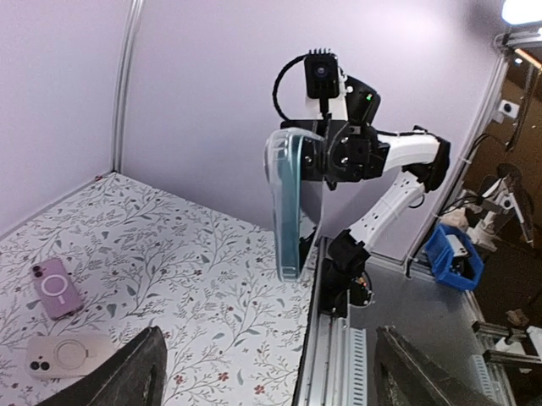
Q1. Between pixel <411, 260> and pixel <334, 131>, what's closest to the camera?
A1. pixel <334, 131>

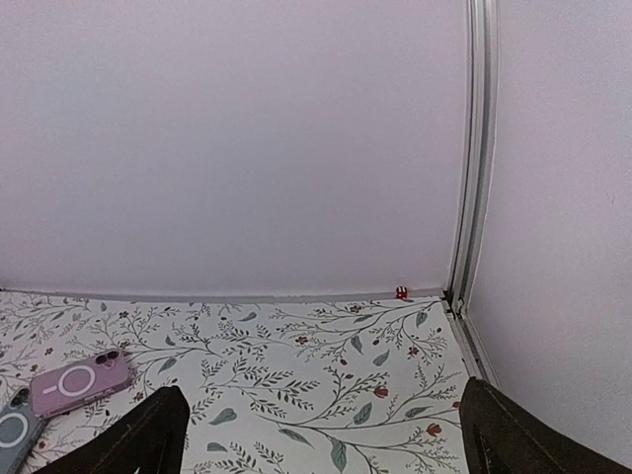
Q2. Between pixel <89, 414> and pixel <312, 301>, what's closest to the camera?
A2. pixel <89, 414>

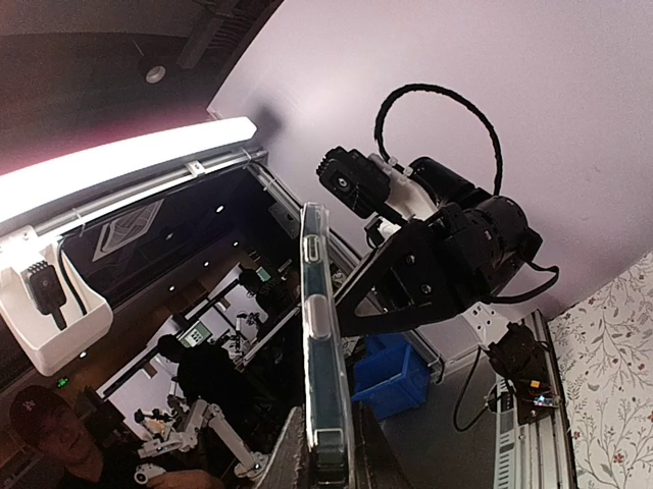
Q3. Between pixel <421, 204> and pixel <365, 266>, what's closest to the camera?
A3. pixel <365, 266>

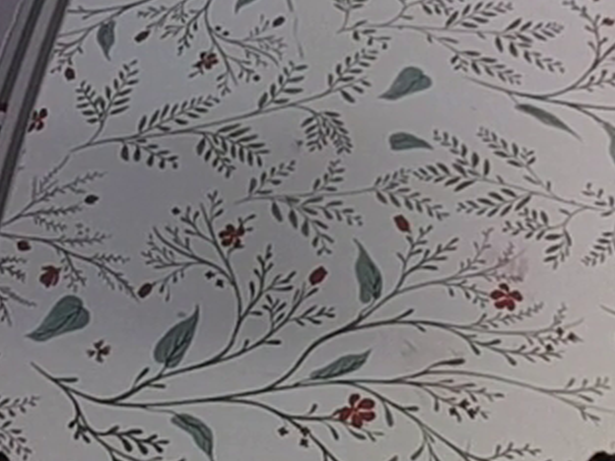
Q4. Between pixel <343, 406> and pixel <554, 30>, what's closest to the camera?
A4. pixel <343, 406>

